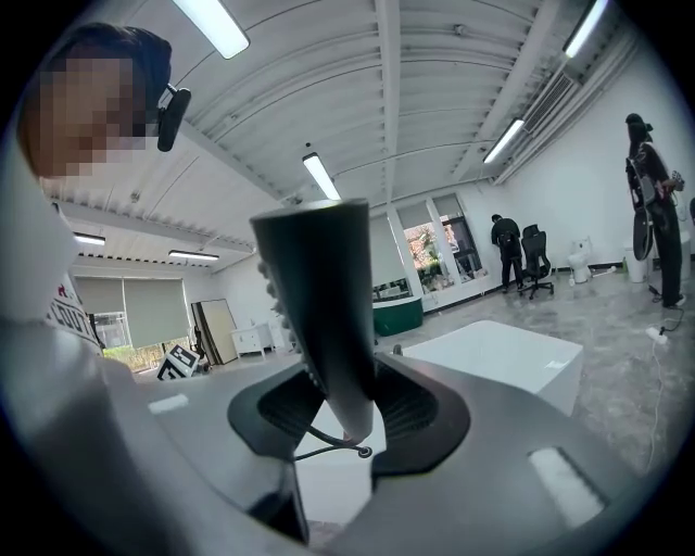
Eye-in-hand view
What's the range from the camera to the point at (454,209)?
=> About 3.46m.
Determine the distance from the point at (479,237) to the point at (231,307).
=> About 6.86m.
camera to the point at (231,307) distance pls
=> About 4.15m.
